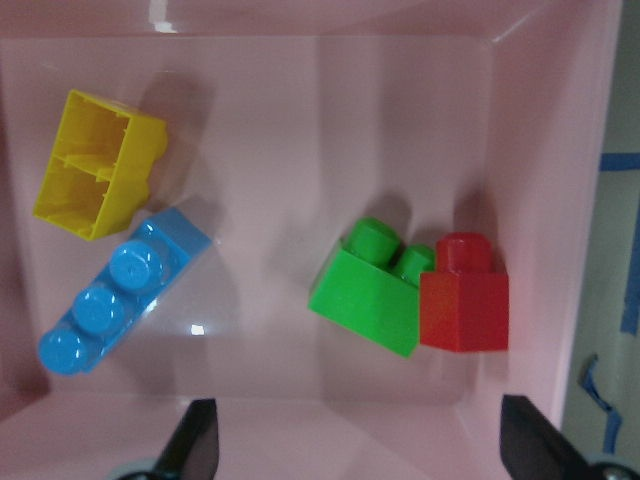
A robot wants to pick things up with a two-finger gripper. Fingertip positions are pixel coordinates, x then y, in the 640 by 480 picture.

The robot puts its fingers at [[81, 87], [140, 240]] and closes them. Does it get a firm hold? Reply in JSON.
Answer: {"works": false, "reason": "blocked"}

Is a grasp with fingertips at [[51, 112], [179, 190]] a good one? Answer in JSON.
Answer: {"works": true}

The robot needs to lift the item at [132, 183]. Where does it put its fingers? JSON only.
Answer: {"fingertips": [[36, 139], [187, 194]]}

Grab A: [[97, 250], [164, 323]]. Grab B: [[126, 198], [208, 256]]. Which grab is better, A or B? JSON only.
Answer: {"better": "A", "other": "blocked"}

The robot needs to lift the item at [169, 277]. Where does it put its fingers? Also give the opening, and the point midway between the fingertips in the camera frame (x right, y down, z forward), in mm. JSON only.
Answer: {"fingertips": [[89, 258], [165, 321]], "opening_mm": 54, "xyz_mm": [-107, 27, 257]}

